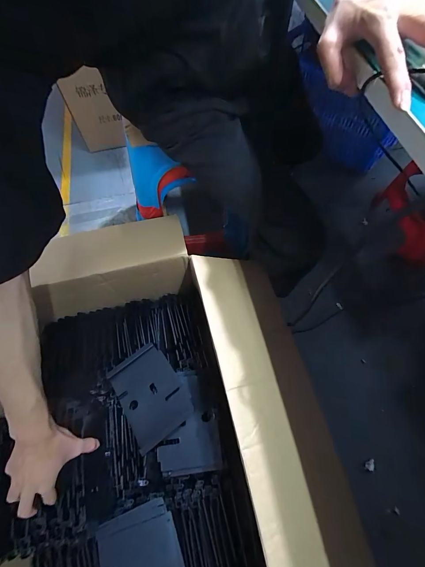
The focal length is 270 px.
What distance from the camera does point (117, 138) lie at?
1.21 m

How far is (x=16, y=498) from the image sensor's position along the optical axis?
0.38 metres

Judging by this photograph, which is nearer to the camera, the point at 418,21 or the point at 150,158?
the point at 418,21

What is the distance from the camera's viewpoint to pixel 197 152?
456 millimetres

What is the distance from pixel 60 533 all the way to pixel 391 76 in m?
0.68

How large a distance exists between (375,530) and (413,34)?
1008 millimetres

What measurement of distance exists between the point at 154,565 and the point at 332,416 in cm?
62.6

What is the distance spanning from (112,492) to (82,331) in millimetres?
334

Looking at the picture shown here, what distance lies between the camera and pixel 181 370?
1.931 feet

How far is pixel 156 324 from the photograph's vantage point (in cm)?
63.8

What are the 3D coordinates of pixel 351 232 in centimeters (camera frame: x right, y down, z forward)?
(60.1, -22.0, 115.0)

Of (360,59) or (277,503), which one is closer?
(360,59)

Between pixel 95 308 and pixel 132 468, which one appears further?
pixel 95 308

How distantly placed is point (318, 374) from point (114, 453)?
0.68 meters

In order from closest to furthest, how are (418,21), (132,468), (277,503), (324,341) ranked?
(418,21) → (277,503) → (132,468) → (324,341)

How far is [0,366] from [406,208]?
1218 millimetres

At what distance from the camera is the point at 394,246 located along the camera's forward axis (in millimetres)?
1013

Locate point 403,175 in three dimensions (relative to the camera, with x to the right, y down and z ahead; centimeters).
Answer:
(70.8, -40.0, 98.8)

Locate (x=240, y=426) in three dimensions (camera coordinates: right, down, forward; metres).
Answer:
(0.043, 0.217, 0.407)

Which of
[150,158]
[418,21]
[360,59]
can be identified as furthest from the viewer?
[150,158]

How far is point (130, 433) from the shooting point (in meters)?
0.55

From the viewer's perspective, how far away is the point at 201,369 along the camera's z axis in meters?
0.59

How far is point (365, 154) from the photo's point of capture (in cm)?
112.5
